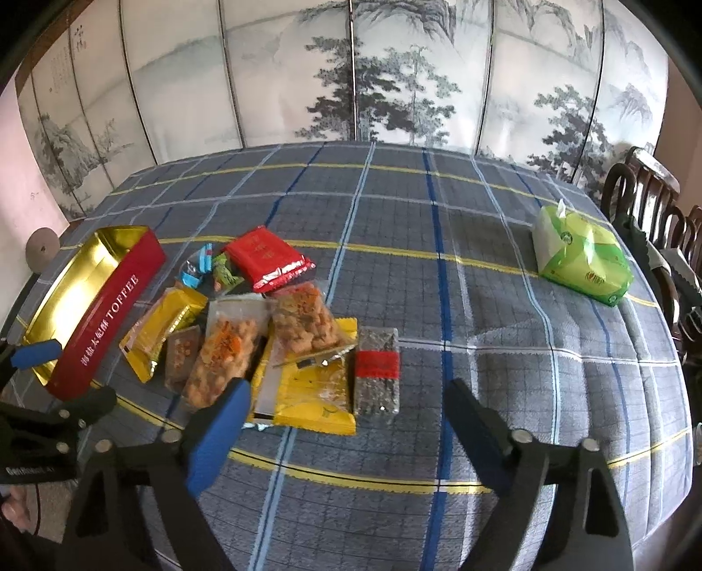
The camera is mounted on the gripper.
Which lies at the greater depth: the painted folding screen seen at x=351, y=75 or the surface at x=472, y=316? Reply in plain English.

Of the painted folding screen seen at x=351, y=75 and the surface at x=472, y=316, the camera is farther from the painted folding screen seen at x=351, y=75.

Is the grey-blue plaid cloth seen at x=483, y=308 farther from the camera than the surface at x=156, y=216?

no

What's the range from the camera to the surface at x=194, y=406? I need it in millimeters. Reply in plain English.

The distance from the camera to the surface at x=194, y=406 is 150 mm.

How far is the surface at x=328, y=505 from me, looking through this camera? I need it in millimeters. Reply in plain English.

Along the camera's viewing axis, the surface at x=328, y=505 is 136 mm out.

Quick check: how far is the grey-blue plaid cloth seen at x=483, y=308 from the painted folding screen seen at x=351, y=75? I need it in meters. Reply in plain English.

From the grey-blue plaid cloth seen at x=483, y=308 to the painted folding screen seen at x=351, y=75 it is 0.912 m.

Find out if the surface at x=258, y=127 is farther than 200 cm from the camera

no

